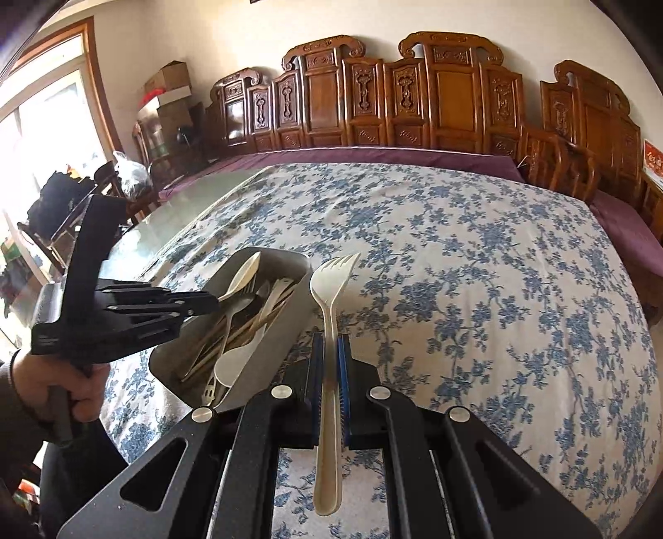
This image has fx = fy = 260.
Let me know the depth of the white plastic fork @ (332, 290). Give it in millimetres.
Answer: roughly 138 millimetres
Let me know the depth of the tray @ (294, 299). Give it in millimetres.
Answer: roughly 259 millimetres
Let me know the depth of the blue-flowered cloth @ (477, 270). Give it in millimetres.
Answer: roughly 306 millimetres
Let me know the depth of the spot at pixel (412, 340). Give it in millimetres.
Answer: roughly 253 millimetres
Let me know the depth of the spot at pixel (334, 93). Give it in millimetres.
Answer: roughly 1115 millimetres
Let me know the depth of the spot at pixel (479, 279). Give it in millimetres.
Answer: roughly 293 millimetres
